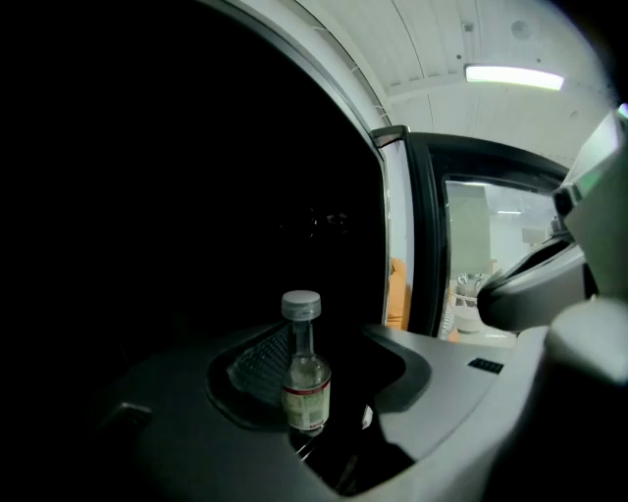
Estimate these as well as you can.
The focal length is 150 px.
In the real scene, the spot at 446,211 and the spot at 426,328 are separated by 13 centimetres, point to point.
The distance of the spot at 451,244 from the spot at 404,148 is about 12 centimetres.
The Euclidean distance from the spot at 388,122 to the spot at 434,144 measures 236 centimetres.
Of the spot at 446,211 and the spot at 426,328, the shallower in depth is the spot at 426,328.
Of the two, the spot at 404,148 and the spot at 379,336, the farther is the spot at 404,148.
The camera depth at the spot at 388,122 is 157 centimetres.
The distance between the lens and the spot at 451,244 is 13 centimetres.
From the viewpoint of this photo, the spot at 434,144 is 11 centimetres away.
